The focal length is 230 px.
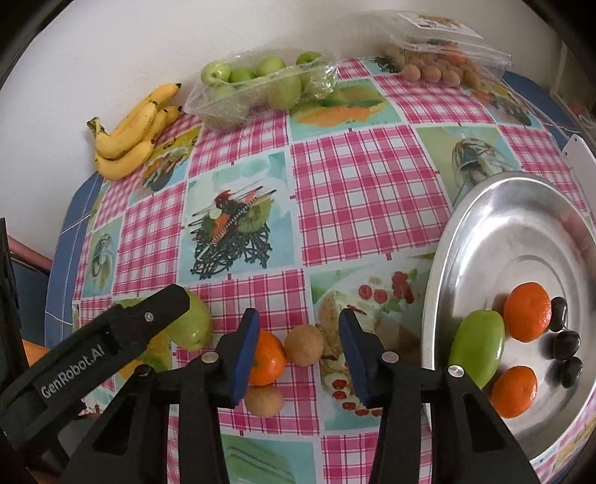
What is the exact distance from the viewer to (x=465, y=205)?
0.116 metres

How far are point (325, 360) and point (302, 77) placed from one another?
25.5 centimetres

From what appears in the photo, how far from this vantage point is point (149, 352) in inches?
7.12

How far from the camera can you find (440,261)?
0.112m

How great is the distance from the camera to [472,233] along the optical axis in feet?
0.419

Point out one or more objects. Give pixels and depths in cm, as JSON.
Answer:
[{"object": "small brown round fruit", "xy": [304, 344], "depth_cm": 12.9}]

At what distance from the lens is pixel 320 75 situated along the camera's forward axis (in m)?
0.178

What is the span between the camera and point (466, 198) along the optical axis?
11.7cm

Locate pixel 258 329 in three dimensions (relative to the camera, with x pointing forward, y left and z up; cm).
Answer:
(11.0, 1.9, -3.7)

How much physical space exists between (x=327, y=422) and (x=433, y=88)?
0.371 m

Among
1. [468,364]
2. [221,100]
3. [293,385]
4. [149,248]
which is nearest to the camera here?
[468,364]

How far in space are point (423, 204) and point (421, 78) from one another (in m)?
0.208

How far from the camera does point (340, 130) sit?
0.199 meters

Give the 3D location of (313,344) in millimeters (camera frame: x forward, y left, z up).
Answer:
(129, -10, -53)

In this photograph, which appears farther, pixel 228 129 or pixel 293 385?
pixel 228 129

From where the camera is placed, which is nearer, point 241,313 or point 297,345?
point 297,345

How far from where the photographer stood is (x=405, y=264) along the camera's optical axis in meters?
0.148

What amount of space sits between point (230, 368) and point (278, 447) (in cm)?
11.6
